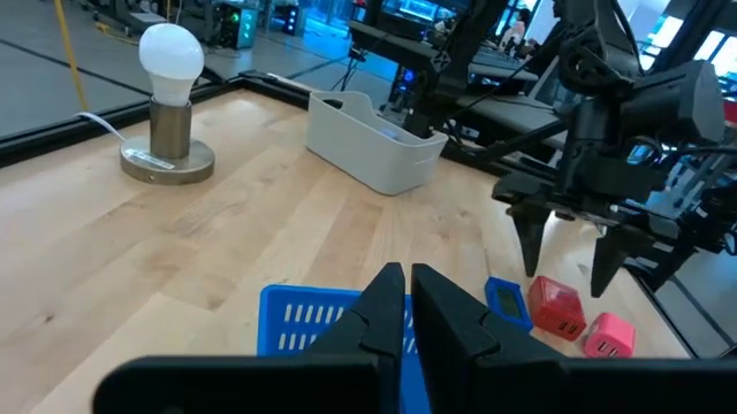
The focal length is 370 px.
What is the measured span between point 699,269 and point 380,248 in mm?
3615

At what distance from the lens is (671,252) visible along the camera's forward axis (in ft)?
2.49

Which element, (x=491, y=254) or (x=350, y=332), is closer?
(x=350, y=332)

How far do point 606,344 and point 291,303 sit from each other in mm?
297

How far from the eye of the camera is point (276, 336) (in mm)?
253

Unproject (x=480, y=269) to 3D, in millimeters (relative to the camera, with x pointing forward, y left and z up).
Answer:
(441, -129, -69)

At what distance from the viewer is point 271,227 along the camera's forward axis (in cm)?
39.3

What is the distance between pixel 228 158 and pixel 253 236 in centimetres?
17.0

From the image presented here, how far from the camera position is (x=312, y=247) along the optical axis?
38.3 centimetres

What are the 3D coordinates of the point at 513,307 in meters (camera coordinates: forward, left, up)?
(0.368, -0.140, -0.095)

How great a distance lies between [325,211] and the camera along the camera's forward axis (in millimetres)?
452

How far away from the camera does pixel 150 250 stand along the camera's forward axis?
0.31 metres

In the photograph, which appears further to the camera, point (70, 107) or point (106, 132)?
point (70, 107)

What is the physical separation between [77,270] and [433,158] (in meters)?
0.46

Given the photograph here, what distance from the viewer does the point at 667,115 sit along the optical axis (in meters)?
0.33

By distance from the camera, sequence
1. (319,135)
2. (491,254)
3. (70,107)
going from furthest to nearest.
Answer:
(70,107)
(319,135)
(491,254)

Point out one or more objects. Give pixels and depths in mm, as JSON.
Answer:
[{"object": "red block", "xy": [555, 308], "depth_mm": 364}]

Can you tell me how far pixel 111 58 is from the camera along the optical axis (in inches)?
130.44
